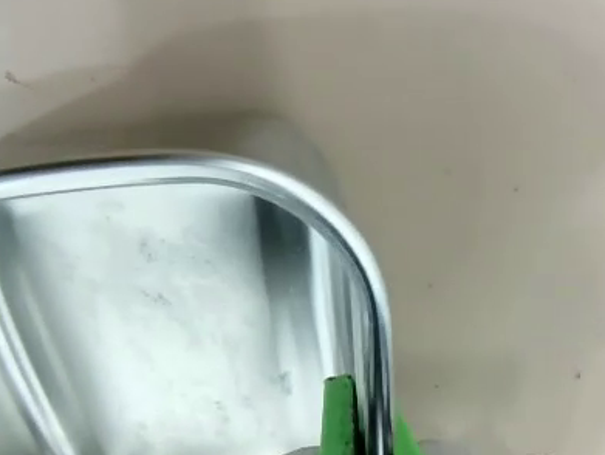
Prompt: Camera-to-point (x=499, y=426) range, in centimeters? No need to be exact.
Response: 17

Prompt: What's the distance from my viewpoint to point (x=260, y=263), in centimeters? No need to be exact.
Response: 14

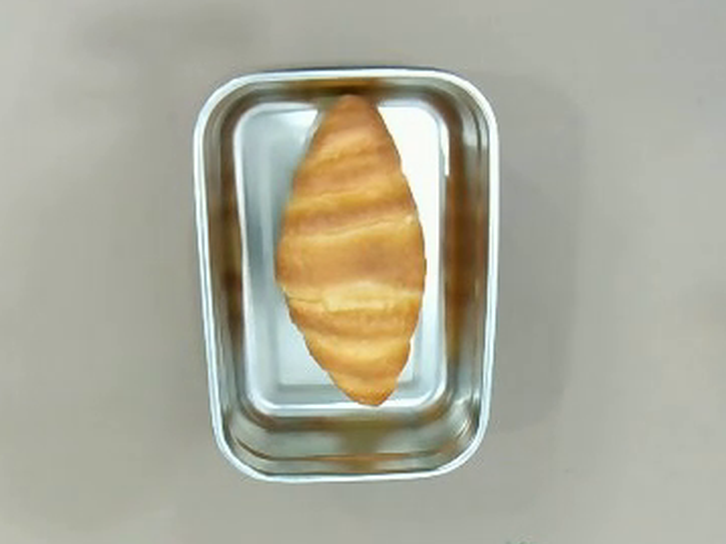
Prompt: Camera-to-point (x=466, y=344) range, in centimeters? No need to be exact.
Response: 36

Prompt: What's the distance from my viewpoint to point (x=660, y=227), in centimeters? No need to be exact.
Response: 38

